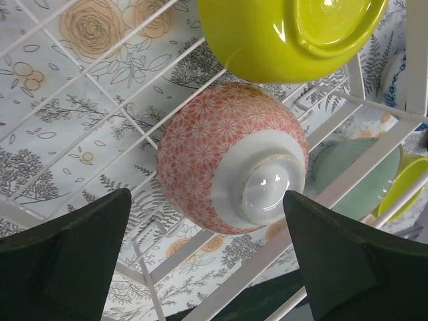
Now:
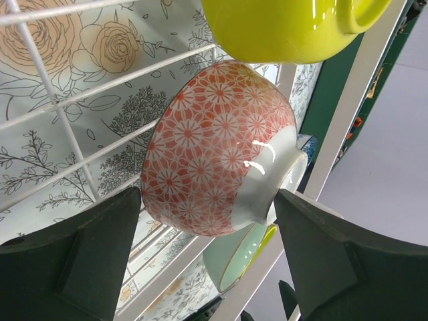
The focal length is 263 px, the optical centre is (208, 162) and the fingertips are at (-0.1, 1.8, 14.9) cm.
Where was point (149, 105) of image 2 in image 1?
[200, 53]
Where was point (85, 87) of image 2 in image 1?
[140, 55]
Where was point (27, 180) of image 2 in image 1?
[126, 129]
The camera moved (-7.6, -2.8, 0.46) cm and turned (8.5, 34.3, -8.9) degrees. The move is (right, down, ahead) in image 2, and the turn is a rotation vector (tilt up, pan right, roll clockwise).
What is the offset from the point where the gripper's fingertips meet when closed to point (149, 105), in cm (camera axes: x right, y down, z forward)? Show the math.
Same point in image 1: (200, 53)
Lens distortion: small
Without the rotation = (200, 53) rotated by (-8.5, -34.3, 8.9) degrees = (42, 67)
Disparity in x = 42 - 149 = -107 px
Pixels from centre = 42 - 208 = -166 px
Depth = (focal length × move right - pixels from centre × move ahead) / disparity = (263 × (-7.6) - (-166) × 0.46) / (-107) = (-1998.8 - (-76.36)) / (-107) = -1922.44 / (-107) = 18.0 cm
Right of the camera = (x - centre x) × depth / focal length = (149 - 208) × 18.0 / 263 = -4.0 cm
Down from the camera = (y - centre y) × depth / focal length = (105 - 162) × 18.0 / 263 = -3.9 cm
From the fingertips = (right, down, depth) - fingertips = (-4.0, -3.9, 18.0) - (-0.1, 1.8, 14.9) = (-3.9, -5.7, 3.1) cm
If I closed now, would that point be between the fingertips? no
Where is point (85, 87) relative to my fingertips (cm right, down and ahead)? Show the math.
Same point in image 1: (140, 55)
Lens distortion: small
Without the rotation = (140, 55) rotated by (-8.5, -34.3, 8.9) degrees = (-52, 38)
Disparity in x = -52 - 85 = -137 px
Pixels from centre = -52 - 208 = -260 px
Depth = (focal length × move right - pixels from centre × move ahead) / disparity = (263 × (-7.6) - (-260) × 0.46) / (-137) = (-1998.8 - (-119.6)) / (-137) = -1879.2 / (-137) = 13.7 cm
Right of the camera = (x - centre x) × depth / focal length = (85 - 208) × 13.7 / 263 = -6.4 cm
Down from the camera = (y - centre y) × depth / focal length = (87 - 162) × 13.7 / 263 = -3.9 cm
From the fingertips = (right, down, depth) - fingertips = (-6.4, -3.9, 13.7) - (-0.1, 1.8, 14.9) = (-6.3, -5.7, -1.2) cm
If I closed now, would that point be between the fingertips? no
